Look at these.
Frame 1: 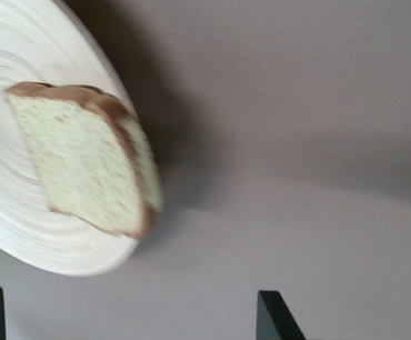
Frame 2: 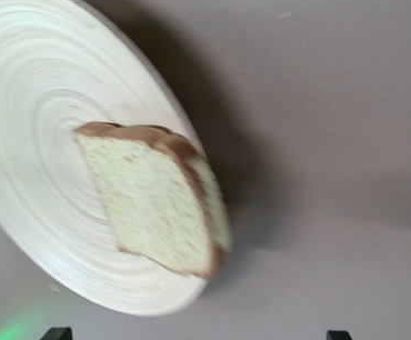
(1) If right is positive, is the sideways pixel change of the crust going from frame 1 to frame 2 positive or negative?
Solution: positive
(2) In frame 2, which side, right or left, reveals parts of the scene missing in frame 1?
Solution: left
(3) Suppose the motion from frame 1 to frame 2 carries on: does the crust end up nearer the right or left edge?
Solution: right
